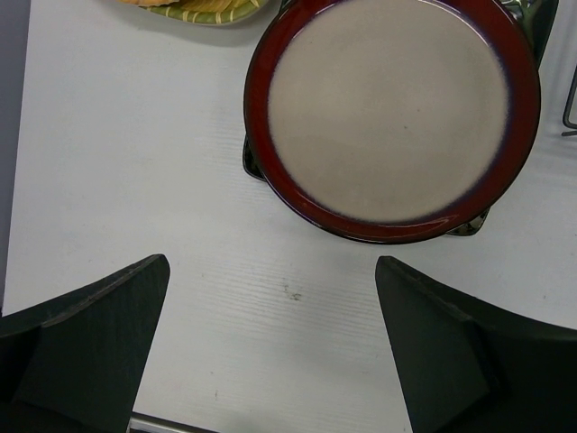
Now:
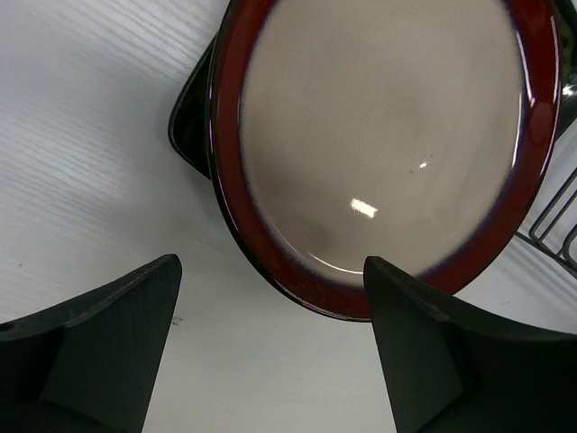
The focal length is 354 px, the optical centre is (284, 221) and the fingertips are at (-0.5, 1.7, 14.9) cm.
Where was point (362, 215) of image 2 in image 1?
[393, 171]
